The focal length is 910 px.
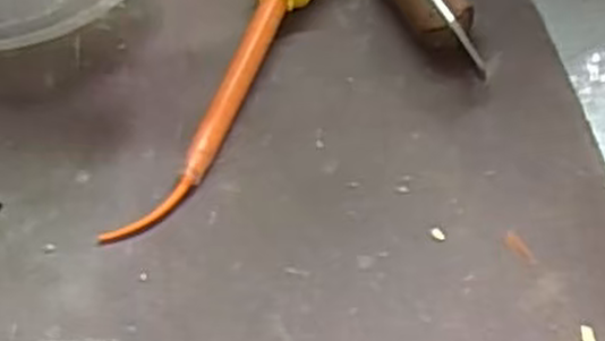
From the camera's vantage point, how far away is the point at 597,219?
19.2 centimetres

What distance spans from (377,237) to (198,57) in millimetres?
61

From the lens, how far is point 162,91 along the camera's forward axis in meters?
0.21

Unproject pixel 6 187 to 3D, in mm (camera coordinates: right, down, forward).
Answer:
(-64, 4, 193)

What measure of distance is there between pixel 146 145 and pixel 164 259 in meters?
0.03

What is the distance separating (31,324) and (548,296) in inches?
4.16

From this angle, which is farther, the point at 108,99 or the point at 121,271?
the point at 108,99

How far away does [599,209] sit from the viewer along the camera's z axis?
0.633 ft

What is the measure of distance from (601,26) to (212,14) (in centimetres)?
9.7

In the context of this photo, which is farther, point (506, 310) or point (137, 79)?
point (137, 79)

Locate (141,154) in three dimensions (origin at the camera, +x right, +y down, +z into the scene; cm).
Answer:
(-3.6, -0.4, 19.9)

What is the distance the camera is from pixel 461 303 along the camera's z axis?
0.19 m

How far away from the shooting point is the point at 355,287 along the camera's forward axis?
188 mm

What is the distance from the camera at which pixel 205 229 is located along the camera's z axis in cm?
19.1

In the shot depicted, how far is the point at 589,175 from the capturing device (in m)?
0.20

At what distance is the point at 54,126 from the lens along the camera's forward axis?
20.0cm

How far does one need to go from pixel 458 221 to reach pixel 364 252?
22 millimetres

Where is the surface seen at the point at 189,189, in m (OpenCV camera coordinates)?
(-0.024, 0.004, 0.194)

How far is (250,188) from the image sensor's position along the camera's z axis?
0.646 ft

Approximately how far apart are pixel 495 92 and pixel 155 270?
0.09 meters
